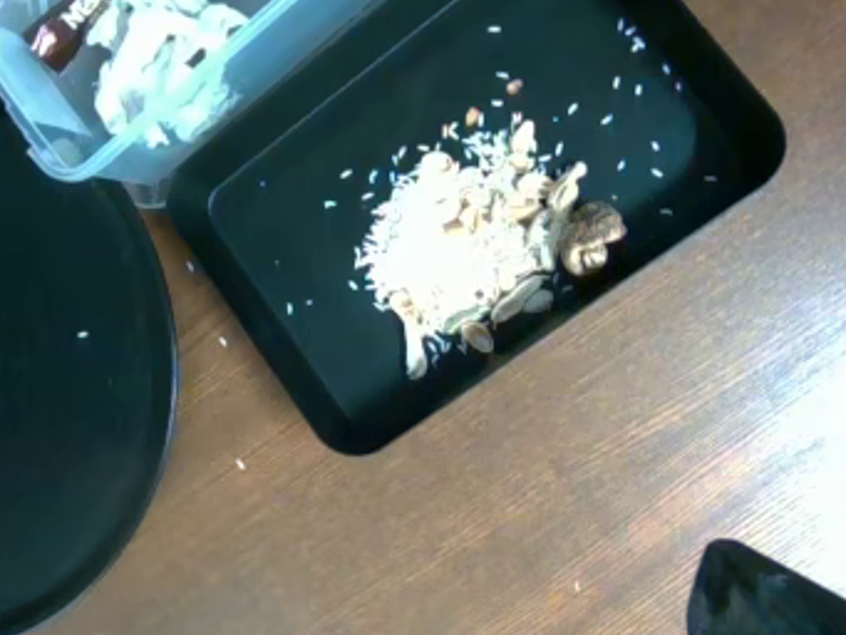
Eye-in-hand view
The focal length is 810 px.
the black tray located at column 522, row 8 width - 19 centimeters
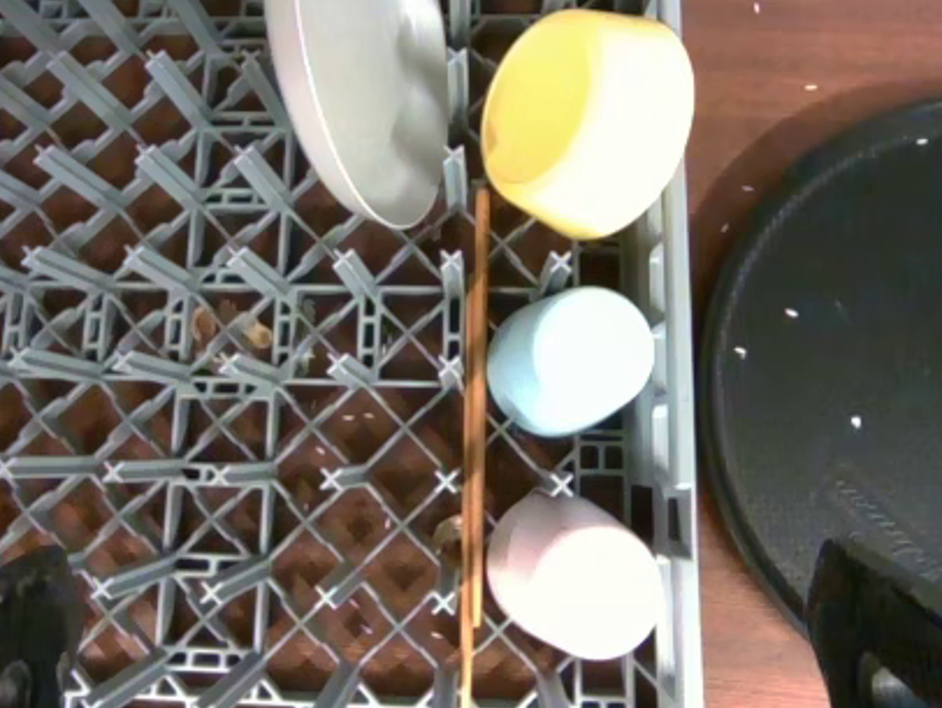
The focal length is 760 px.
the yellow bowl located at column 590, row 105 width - 11 centimeters
